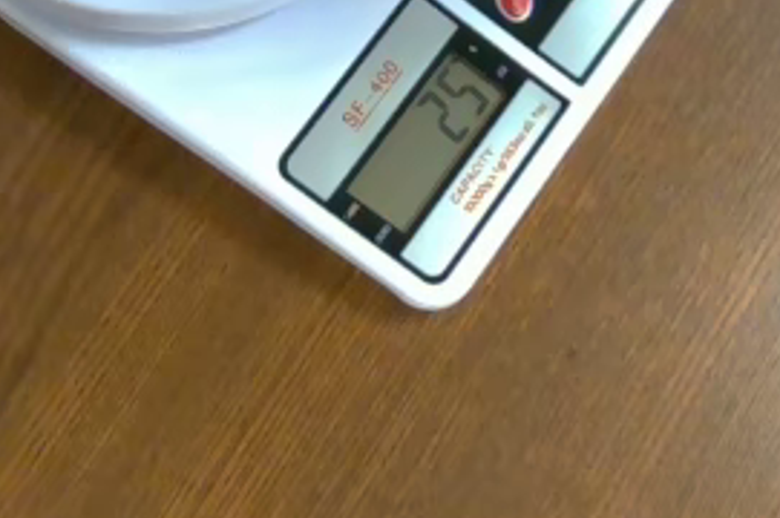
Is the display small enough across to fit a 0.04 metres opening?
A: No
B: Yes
B: Yes
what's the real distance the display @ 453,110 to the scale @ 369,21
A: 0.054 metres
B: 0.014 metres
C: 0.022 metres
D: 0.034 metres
D: 0.034 metres
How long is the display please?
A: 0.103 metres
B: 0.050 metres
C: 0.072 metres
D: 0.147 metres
B: 0.050 metres
